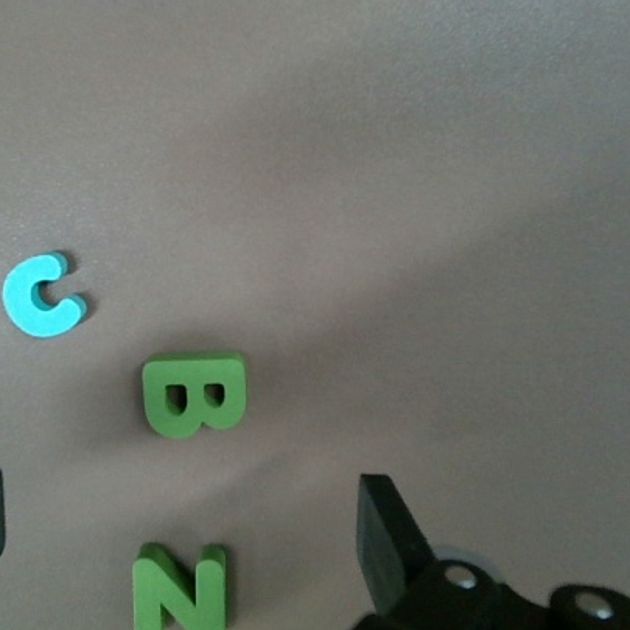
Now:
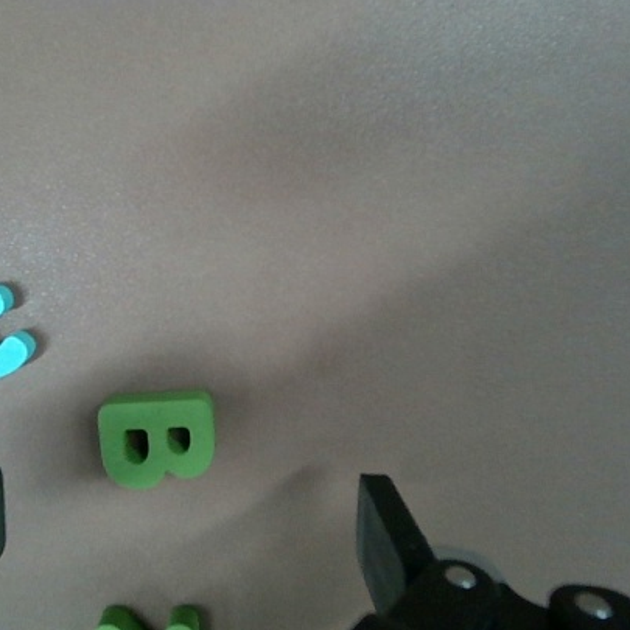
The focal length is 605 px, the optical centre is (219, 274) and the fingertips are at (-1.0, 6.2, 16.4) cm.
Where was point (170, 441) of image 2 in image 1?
[206, 395]
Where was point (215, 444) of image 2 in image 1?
[247, 399]
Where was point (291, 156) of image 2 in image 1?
[322, 142]
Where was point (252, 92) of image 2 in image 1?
[289, 83]
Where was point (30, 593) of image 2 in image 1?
[75, 530]
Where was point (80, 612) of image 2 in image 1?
[119, 548]
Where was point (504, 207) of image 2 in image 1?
[514, 193]
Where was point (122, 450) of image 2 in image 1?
[163, 402]
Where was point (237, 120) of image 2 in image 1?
[273, 108]
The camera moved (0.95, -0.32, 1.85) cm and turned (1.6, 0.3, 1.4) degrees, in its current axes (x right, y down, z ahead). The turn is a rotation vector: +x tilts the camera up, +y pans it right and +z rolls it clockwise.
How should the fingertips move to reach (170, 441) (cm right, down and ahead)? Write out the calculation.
Same point in image 1: (206, 395)
Lens distortion: small
Corrected for the turn = (206, 395) rotated by (-1.6, -0.3, -1.4) degrees = (206, 413)
Disparity in x = 206 − 170 = 36 px
Pixels from centre = 206 − 219 = -13 px
Depth = (focal length × move right − pixels from centre × move ahead) / disparity = (605 × 0.95 − (-13) × 1.85) / 36 = (574.75 − (-24.05)) / 36 = 598.8 / 36 = 16.6 cm
Right of the camera = (x − centre x) × depth / focal length = (170 − 219) × 16.6 / 605 = -1.3 cm
Down from the camera = (y − centre y) × depth / focal length = (441 − 274) × 16.6 / 605 = 4.6 cm
From the fingertips = (right, down, depth) − fingertips = (-1.3, 4.6, 16.6) − (-1.0, 6.2, 16.4) = (-0.3, -1.6, 0.2) cm
Between the fingers? maybe
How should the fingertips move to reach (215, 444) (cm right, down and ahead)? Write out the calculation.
Same point in image 1: (247, 399)
Lens distortion: small
Corrected for the turn = (247, 399) rotated by (-1.6, -0.3, -1.4) degrees = (247, 416)
Disparity in x = 247 − 215 = 32 px
Pixels from centre = 247 − 219 = 28 px
Depth = (focal length × move right − pixels from centre × move ahead) / disparity = (605 × 0.95 − 28 × 1.85) / 32 = (574.75 − 51.8) / 32 = 522.95 / 32 = 16.3 cm
Right of the camera = (x − centre x) × depth / focal length = (215 − 219) × 16.3 / 605 = -0.1 cm
Down from the camera = (y − centre y) × depth / focal length = (444 − 274) × 16.3 / 605 = 4.6 cm
From the fingertips = (right, down, depth) − fingertips = (-0.1, 4.6, 16.3) − (-1.0, 6.2, 16.4) = (0.9, -1.6, -0.1) cm
Between the fingers? maybe
